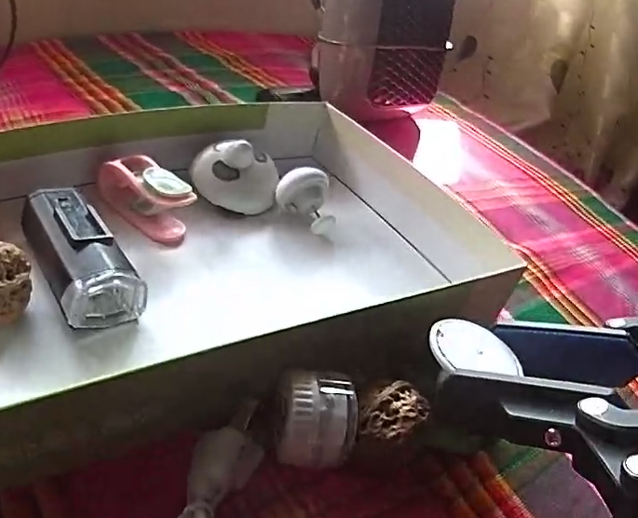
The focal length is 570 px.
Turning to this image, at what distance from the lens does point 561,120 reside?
2.610ft

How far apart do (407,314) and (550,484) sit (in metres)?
0.08

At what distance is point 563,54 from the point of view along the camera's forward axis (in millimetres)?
719

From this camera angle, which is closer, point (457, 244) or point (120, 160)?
point (120, 160)

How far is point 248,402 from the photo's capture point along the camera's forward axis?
0.16 metres

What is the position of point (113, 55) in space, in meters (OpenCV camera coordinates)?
(-0.161, -0.177, 0.438)

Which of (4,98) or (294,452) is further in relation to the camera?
(4,98)

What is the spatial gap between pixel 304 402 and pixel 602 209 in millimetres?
381

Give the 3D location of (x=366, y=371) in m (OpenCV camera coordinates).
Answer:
(0.017, 0.039, 0.198)

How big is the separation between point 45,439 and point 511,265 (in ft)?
0.62

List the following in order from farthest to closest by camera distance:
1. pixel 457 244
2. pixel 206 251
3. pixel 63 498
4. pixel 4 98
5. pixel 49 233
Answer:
pixel 4 98, pixel 457 244, pixel 206 251, pixel 49 233, pixel 63 498

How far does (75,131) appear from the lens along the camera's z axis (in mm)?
232

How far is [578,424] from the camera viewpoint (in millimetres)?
128

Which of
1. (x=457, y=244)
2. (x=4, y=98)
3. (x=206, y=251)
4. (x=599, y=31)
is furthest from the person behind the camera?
(x=599, y=31)

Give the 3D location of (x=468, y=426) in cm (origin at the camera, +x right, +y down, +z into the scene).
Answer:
(4.4, 4.6, 15.8)

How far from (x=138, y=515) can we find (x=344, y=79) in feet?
1.04

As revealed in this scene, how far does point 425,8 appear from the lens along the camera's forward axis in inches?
14.83

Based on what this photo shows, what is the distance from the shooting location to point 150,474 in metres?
0.14

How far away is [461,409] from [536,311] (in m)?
0.13

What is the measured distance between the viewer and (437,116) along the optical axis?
486mm

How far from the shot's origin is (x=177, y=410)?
149mm

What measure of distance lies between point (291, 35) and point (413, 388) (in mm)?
523

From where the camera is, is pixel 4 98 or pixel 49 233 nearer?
pixel 49 233
